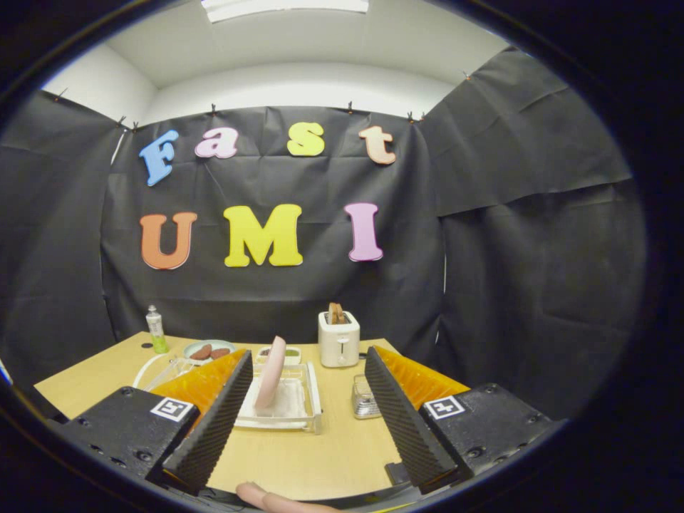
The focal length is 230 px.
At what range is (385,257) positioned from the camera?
1.12m

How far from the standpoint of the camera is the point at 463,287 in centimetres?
100.1

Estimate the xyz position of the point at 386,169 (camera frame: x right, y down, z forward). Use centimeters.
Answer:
(25.2, -52.9, 113.8)

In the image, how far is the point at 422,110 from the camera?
126.9cm

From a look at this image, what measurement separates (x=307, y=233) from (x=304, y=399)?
2.547 feet

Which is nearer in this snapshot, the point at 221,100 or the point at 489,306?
the point at 489,306

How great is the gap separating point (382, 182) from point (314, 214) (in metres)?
0.41

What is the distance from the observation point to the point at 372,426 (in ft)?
1.17

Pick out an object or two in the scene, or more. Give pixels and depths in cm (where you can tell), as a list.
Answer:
- table (303, 457)
- rack (311, 398)
- basket (365, 397): 40.5 cm
- plate (273, 372)

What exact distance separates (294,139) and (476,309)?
4.226 feet

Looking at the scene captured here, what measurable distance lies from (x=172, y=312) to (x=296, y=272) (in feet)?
2.14

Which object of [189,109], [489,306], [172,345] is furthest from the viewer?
[189,109]

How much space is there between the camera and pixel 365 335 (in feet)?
3.54

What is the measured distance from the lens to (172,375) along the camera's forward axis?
441 mm

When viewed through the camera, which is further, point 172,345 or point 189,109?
point 189,109

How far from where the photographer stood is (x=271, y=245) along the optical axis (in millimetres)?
988

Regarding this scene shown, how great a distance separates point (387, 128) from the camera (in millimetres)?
1156

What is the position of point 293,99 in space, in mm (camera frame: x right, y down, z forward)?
(-247, -1128, 1074)
